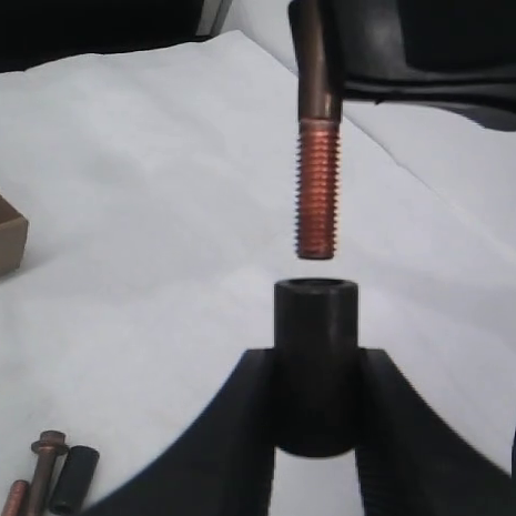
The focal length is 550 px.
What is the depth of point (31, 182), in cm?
44.8
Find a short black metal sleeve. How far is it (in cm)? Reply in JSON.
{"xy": [69, 494], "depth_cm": 29.6}
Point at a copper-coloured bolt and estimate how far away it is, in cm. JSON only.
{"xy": [319, 93], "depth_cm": 11.8}
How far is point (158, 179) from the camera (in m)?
0.52
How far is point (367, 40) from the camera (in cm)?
12.4
